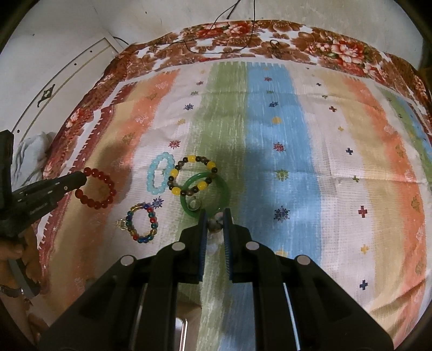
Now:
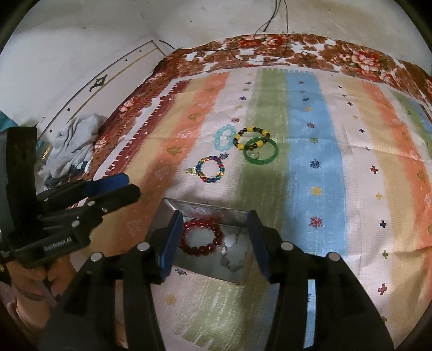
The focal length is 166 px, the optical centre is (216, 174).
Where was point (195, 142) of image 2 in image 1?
[127, 178]
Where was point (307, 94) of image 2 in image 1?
[275, 97]
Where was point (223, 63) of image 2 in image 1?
[175, 59]
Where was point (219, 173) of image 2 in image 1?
[151, 231]
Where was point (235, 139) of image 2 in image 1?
[170, 177]
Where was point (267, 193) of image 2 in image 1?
[211, 263]
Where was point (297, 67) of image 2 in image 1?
[264, 59]
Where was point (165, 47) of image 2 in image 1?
[118, 43]
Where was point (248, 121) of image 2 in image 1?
[191, 144]
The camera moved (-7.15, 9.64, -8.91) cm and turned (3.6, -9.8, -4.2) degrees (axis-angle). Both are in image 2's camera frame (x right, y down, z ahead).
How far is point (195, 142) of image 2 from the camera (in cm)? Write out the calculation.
Match in image 1: (127, 178)
Lens distortion: too large to triangulate
Depth by eye: about 40.4 cm
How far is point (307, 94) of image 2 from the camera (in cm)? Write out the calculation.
Match in image 1: (275, 97)
Lens distortion: too large to triangulate
Depth by eye: about 40.3 cm
